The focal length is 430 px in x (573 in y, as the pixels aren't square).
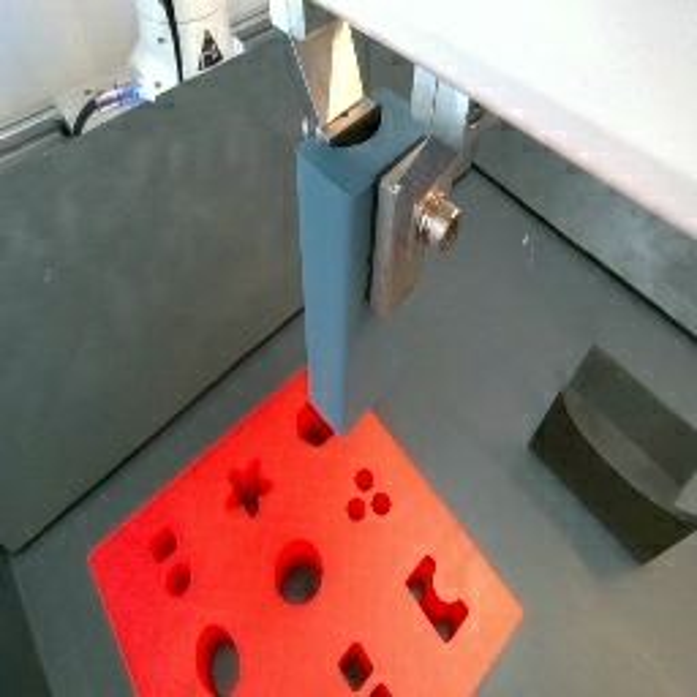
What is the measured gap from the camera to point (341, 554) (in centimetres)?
31.9

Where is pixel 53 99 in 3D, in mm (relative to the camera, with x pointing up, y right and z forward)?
(261, -396, 583)

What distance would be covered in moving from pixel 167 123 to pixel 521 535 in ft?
1.41

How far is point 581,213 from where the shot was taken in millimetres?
546

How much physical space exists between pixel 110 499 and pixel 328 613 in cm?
22.0

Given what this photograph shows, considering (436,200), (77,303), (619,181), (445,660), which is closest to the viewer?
(619,181)

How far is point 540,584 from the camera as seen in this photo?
359mm

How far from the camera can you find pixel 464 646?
29.2 cm

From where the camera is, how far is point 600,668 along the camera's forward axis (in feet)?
1.08

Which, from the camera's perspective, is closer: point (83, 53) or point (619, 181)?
point (619, 181)

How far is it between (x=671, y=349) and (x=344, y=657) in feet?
1.45

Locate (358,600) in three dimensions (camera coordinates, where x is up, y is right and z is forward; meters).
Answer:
(-0.133, 0.013, 0.304)

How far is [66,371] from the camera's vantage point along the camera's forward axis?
0.36m

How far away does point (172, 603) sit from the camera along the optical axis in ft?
0.98

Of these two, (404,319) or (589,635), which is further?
(589,635)

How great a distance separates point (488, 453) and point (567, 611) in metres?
0.12

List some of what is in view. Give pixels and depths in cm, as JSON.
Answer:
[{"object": "red board", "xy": [273, 586], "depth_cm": 30.7}]

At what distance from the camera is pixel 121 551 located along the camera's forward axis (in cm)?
31.5
